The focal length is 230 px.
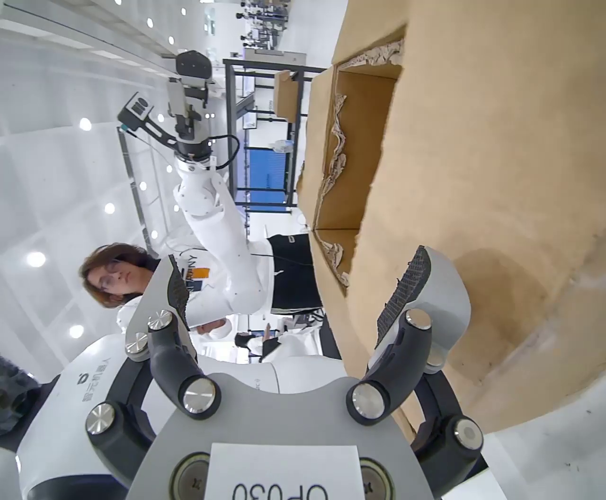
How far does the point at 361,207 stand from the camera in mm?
361

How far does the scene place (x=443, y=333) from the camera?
0.239 ft

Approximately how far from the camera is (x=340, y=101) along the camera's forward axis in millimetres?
283

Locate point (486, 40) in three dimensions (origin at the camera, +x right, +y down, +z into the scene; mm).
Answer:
(80, -82, 82)

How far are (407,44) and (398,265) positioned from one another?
13.6 centimetres

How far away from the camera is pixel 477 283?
98 mm

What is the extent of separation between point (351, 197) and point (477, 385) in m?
0.286

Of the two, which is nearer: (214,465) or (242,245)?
(214,465)

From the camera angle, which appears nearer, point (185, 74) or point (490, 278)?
point (490, 278)

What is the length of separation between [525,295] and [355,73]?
292mm

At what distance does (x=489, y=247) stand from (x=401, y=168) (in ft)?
0.234

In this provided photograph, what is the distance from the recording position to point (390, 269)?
15.9 cm

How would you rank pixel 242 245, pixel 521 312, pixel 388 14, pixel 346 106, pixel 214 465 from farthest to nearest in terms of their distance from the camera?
pixel 242 245
pixel 346 106
pixel 388 14
pixel 521 312
pixel 214 465

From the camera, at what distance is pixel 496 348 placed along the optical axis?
0.292 ft

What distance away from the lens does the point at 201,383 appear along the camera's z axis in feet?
0.197

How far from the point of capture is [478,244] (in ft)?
0.315

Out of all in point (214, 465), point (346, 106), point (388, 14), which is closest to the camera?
point (214, 465)

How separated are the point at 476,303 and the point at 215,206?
461 millimetres

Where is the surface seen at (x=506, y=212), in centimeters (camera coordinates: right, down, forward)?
(8.3, -1.1, 8.3)

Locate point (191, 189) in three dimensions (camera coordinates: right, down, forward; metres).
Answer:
(-0.201, -0.101, 0.444)

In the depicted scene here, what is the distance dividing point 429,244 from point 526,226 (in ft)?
0.157

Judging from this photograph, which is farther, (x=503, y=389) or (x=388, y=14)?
(x=388, y=14)

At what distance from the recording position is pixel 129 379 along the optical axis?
70mm
